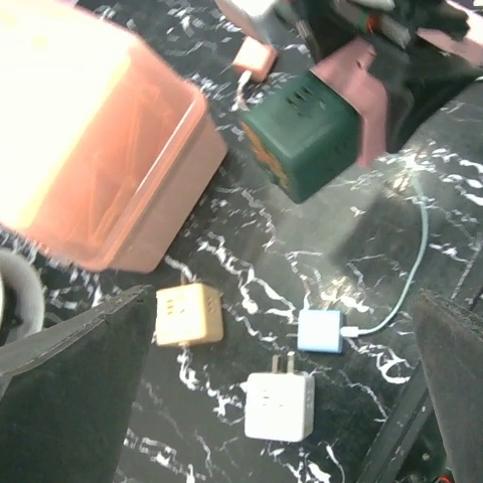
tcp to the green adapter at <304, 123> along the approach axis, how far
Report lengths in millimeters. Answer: 137 millimeters
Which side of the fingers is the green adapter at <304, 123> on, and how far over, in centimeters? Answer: Right by 1.1 centimeters
